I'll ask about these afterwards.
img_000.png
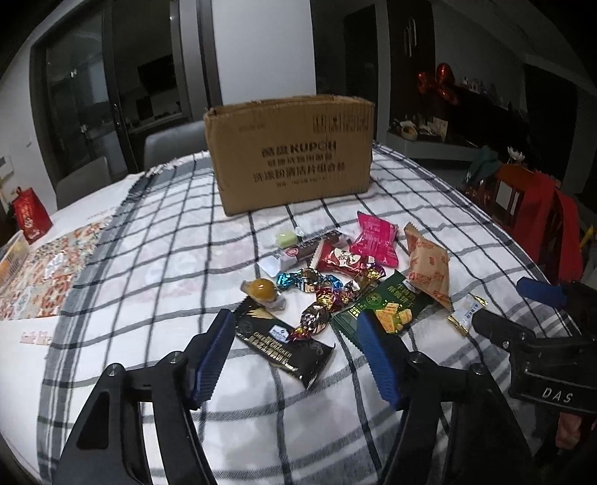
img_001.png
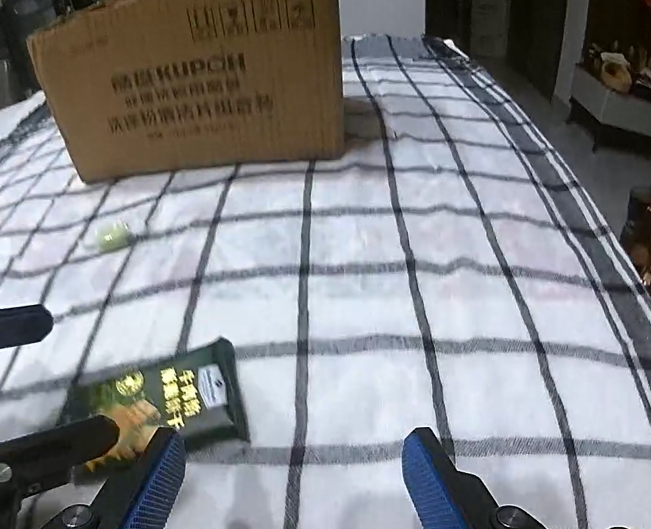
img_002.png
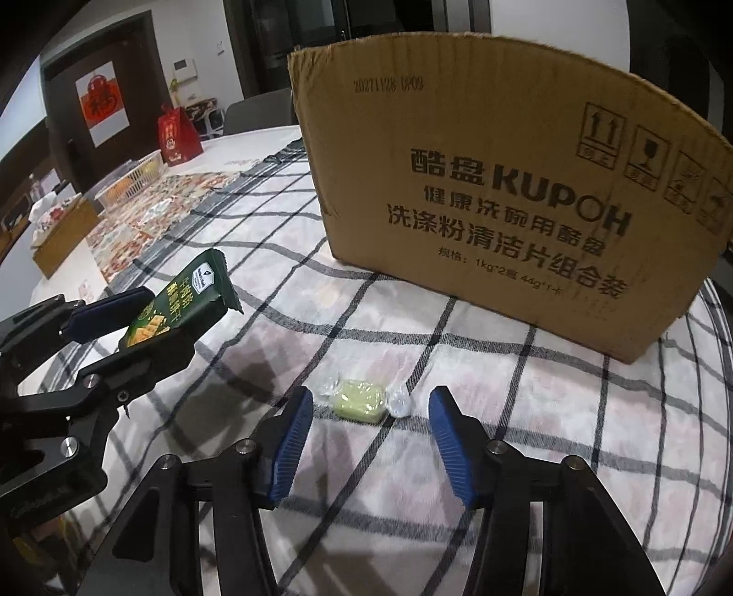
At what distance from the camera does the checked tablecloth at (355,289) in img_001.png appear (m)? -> 0.219
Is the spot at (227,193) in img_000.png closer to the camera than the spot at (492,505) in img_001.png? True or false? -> false
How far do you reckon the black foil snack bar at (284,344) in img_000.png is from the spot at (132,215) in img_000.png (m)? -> 0.417
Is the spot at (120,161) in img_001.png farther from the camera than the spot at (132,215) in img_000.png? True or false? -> false
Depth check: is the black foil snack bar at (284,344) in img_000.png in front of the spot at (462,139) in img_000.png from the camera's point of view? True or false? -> true
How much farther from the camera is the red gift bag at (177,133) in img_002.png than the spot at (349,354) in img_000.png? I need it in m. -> 0.375
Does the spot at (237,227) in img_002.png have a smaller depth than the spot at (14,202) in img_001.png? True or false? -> true
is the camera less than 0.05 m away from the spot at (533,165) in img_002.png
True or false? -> false
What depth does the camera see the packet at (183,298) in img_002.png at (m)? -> 0.106
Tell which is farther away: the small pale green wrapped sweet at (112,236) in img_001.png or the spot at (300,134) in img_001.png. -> spot at (300,134) in img_001.png
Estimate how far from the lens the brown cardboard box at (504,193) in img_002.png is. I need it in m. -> 0.103
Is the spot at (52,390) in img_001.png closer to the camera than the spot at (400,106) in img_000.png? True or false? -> true
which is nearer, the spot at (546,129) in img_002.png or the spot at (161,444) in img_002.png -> spot at (546,129) in img_002.png
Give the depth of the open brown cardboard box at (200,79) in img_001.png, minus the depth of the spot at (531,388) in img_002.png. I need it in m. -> 0.133
